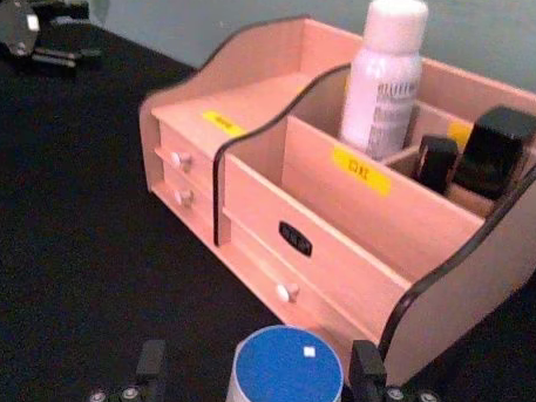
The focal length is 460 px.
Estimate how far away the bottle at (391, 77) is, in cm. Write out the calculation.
Real size ≈ 4.2 cm
Edge pixels: (350, 69), (417, 82)
Apparent size = √((417 − 350)² + (82 − 69)²) = 68 px
Distance = focal length × real size ÷ apparent size = 460 × 4.2 ÷ 68 = 28.4 cm
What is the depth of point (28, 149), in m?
0.505
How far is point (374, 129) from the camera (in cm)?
30.3
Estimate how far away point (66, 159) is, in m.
0.491
